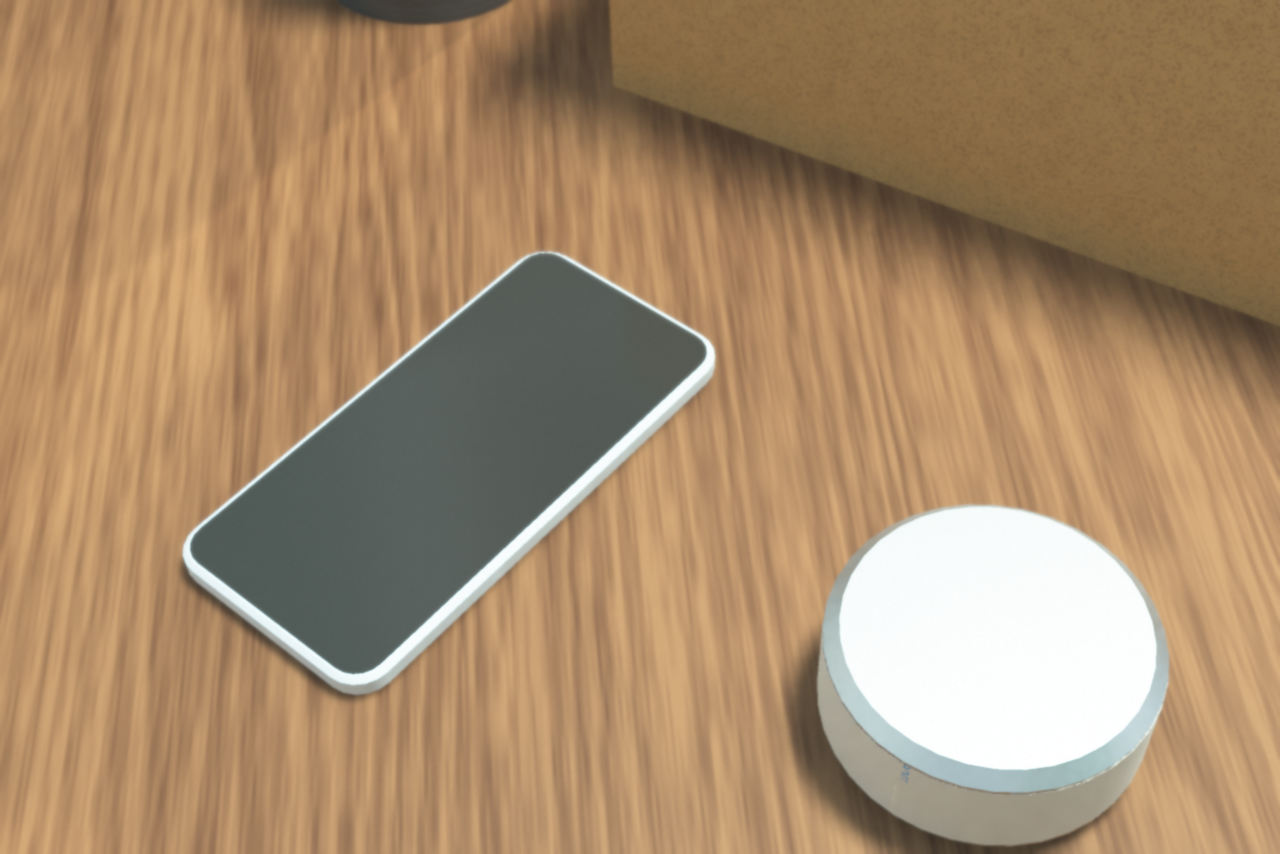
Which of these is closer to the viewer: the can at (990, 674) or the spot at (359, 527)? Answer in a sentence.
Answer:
The nearer one is the can at (990, 674).
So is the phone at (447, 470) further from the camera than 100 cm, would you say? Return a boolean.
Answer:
false
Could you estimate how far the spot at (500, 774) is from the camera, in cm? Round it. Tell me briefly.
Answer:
47 cm from the camera.
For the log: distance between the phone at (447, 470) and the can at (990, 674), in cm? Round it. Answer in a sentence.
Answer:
I'd say 17 cm.
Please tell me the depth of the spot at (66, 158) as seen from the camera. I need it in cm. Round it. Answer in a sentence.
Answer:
The camera is 63 cm from the spot at (66, 158).
